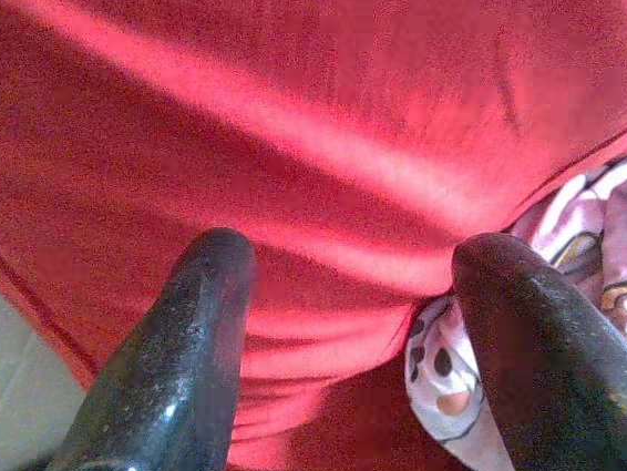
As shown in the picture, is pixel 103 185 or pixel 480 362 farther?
pixel 103 185

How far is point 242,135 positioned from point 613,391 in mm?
98

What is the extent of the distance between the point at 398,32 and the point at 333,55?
0.058 feet

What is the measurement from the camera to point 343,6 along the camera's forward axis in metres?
0.104

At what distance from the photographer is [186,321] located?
0.216 feet

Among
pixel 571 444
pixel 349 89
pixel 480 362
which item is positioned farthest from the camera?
pixel 349 89

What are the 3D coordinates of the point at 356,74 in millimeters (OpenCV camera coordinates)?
(11, -43, 119)

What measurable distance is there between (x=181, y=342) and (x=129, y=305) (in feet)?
0.379

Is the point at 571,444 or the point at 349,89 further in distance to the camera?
the point at 349,89

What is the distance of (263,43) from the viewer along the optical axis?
108mm

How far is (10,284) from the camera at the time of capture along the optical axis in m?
0.174

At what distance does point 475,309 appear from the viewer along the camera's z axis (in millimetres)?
94

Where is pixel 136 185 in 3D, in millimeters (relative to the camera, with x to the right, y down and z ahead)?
(-51, -14, 130)

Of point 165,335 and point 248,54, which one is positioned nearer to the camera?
point 165,335

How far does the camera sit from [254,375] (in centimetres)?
24.6

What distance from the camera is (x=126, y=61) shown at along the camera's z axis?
0.103 meters

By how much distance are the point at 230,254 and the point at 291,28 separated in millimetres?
57

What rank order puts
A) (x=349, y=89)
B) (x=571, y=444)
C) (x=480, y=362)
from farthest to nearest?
(x=349, y=89) > (x=480, y=362) > (x=571, y=444)

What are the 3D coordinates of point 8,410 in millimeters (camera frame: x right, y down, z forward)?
(-276, 158, 408)

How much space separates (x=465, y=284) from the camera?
9.8 centimetres

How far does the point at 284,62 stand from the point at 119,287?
0.100 meters

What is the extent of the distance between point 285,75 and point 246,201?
0.042m

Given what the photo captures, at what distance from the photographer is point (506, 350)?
0.258 feet
